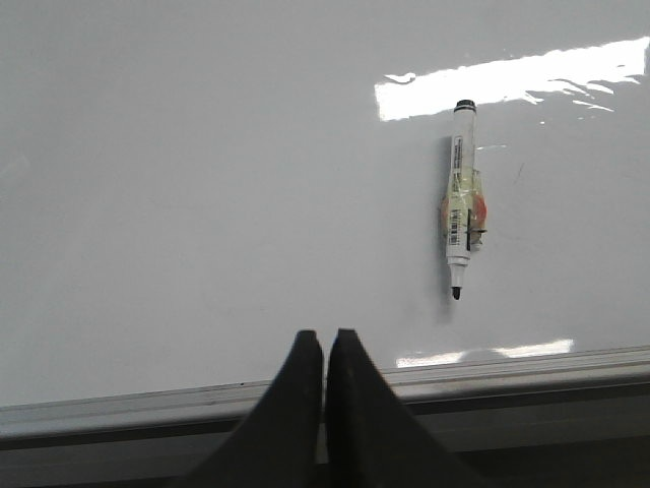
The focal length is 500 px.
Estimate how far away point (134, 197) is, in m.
0.37
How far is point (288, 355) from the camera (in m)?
0.10
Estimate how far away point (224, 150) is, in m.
0.38
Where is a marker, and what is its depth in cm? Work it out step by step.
Position in the image: (464, 214)
Edges: (457, 298), (463, 101)
Size in the image = sqrt((463 - 457)^2 + (298 - 101)^2) = 197 px
Real size: about 13.6 cm
Depth = focal length * real size / size in the image = 500 * 13.6 / 197 = 34.5 cm
